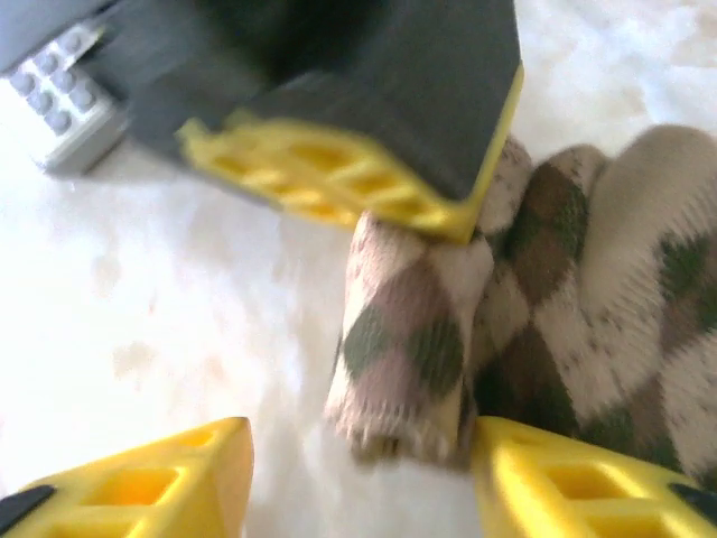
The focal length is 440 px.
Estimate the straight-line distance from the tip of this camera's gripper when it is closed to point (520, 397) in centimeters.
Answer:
3.7

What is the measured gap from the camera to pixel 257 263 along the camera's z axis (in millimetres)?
140

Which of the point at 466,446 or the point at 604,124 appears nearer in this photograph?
the point at 466,446

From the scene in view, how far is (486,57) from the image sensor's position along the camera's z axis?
72mm

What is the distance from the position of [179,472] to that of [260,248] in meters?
0.083

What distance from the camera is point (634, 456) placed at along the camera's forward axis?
0.088 metres

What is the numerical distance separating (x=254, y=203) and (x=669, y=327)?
0.392 feet

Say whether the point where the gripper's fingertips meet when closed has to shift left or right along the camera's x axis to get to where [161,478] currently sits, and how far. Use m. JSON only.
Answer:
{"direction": "left", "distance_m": 0.032}

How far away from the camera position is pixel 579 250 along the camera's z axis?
0.336 ft

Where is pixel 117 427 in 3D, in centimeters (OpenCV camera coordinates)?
(-7.2, 4.6, 13.0)

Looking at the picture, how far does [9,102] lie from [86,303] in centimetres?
8.4

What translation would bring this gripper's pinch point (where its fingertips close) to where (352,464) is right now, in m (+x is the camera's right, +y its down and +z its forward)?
(-0.002, 0.015, 0.023)

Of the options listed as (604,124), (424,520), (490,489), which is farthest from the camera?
(604,124)

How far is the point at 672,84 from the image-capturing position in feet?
0.445

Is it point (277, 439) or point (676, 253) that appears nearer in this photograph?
point (676, 253)

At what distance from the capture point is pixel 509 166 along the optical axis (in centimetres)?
10.8

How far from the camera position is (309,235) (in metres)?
0.140

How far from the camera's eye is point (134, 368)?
0.443ft

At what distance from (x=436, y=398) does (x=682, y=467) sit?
52mm

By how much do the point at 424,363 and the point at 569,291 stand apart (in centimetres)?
4.1

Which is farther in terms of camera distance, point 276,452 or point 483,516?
point 276,452

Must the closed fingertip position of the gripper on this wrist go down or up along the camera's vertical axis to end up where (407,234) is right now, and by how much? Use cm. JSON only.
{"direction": "up", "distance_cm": 4.4}

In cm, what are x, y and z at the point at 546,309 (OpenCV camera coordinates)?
(4.3, 0.8, 10.0)

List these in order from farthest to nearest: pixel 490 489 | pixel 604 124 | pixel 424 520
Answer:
pixel 604 124 → pixel 424 520 → pixel 490 489

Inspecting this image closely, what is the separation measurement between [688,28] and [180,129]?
16.3cm

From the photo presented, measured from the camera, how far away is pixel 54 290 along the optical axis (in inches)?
5.87

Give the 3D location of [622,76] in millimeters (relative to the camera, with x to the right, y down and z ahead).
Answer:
(84, -63, 139)
